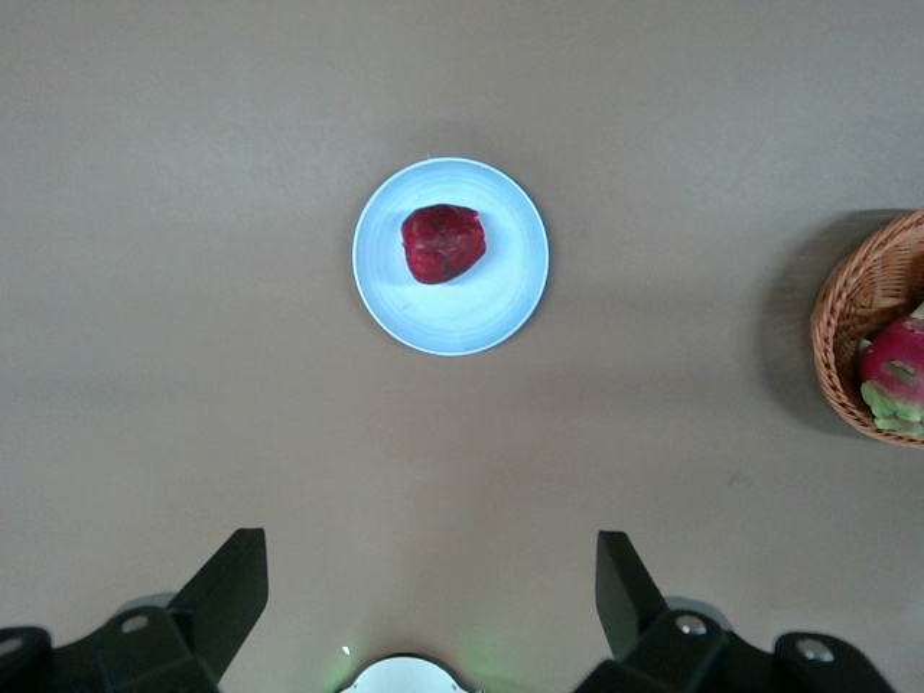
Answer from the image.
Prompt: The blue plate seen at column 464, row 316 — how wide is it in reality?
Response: 0.200m.

